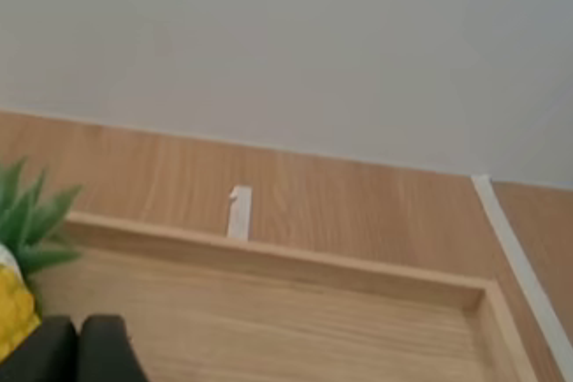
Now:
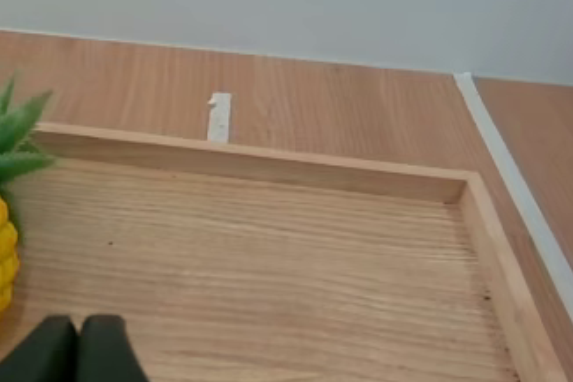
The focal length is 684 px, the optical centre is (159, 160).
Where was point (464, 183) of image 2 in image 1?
[482, 292]
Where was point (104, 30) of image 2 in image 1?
[130, 120]
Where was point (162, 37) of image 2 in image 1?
[186, 129]
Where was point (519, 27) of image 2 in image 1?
[536, 134]
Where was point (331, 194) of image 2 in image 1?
[349, 296]
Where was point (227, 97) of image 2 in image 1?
[248, 192]
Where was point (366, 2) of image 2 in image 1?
[386, 104]
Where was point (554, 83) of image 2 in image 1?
[572, 190]
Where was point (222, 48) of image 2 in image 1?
[244, 142]
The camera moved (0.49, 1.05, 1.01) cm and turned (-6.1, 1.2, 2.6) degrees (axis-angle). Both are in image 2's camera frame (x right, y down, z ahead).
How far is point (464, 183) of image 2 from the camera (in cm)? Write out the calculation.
In image 1: (482, 292)
Lens distortion: small
With the camera's turn undone = (482, 292) rotated by (6.1, -1.2, -2.6) degrees = (464, 203)
Parallax in y = 203 − 183 = 20 px
Pixels from centre = 203 − 160 = 43 px
Depth = (focal length × move down − pixels from centre × move ahead) ÷ parallax = (684 × 1.05 − 43 × 1.01) ÷ 20 = (718.2 − 43.43) ÷ 20 = 674.77 ÷ 20 = 33.7 cm
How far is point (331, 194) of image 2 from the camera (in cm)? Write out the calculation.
In image 1: (349, 296)
Lens distortion: small
With the camera's turn undone = (349, 296) rotated by (6.1, -1.2, -2.6) degrees = (335, 213)
Parallax in y = 213 − 194 = 19 px
Pixels from centre = 213 − 160 = 53 px
Depth = (focal length × move down − pixels from centre × move ahead) ÷ parallax = (684 × 1.05 − 53 × 1.01) ÷ 19 = (718.2 − 53.53) ÷ 19 = 664.67 ÷ 19 = 35.0 cm
